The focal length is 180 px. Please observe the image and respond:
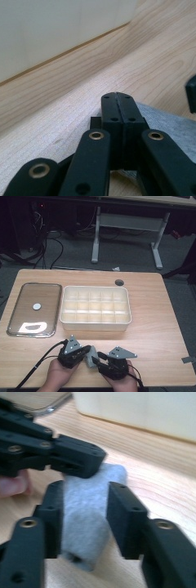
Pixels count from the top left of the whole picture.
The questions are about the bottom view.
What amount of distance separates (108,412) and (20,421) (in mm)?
119

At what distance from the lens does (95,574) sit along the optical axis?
0.12 m

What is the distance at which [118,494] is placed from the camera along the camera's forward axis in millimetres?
87

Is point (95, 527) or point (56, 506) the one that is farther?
point (95, 527)

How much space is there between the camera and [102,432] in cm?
21.7

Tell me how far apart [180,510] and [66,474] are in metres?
0.09

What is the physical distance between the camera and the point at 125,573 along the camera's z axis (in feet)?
0.40

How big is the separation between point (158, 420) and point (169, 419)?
0.01 meters

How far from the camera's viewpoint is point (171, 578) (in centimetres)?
5.2

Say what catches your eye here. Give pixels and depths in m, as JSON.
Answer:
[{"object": "grey felt cloth", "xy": [86, 514], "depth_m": 0.100}]

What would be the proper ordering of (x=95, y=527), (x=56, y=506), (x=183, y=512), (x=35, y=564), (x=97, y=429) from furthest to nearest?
(x=97, y=429) → (x=183, y=512) → (x=95, y=527) → (x=56, y=506) → (x=35, y=564)

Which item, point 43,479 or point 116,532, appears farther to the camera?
point 43,479

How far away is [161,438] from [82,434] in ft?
0.29

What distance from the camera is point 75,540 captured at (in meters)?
0.09

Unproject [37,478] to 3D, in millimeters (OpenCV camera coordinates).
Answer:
(-65, -13, 183)

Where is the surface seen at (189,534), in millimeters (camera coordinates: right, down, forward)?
(62, 31, 134)

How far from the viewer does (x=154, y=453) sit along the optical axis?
0.609 ft

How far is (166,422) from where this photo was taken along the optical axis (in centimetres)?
18.2
